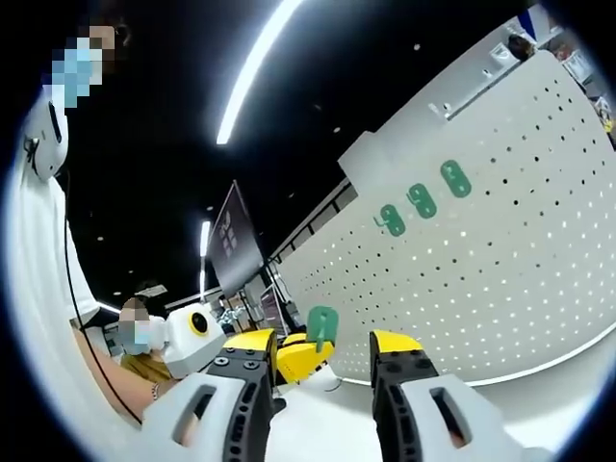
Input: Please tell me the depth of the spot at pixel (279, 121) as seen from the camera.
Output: 2108 mm
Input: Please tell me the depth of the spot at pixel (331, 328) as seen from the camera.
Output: 151 mm
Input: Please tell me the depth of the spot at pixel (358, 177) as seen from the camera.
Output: 2964 mm
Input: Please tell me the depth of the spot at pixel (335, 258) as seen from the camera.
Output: 367 mm
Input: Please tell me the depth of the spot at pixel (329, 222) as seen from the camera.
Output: 357 mm
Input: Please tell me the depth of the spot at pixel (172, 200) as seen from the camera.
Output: 2318 mm
